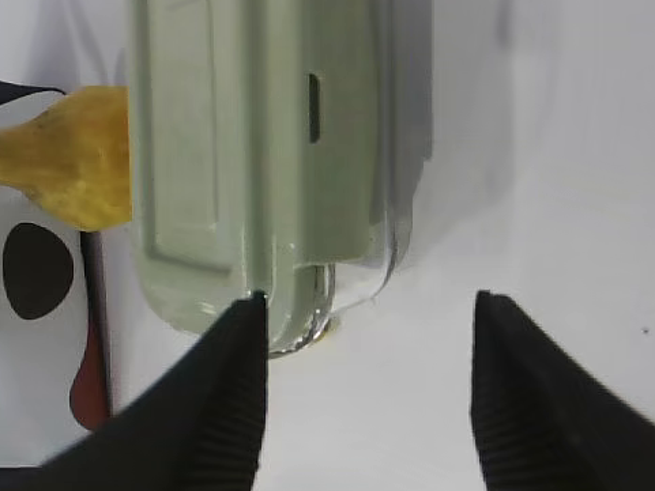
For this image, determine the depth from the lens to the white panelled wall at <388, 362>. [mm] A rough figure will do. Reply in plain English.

I can't tell, because I don't see any white panelled wall.

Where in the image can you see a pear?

<63, 161>

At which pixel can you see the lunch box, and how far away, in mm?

<253, 114>, 183 mm

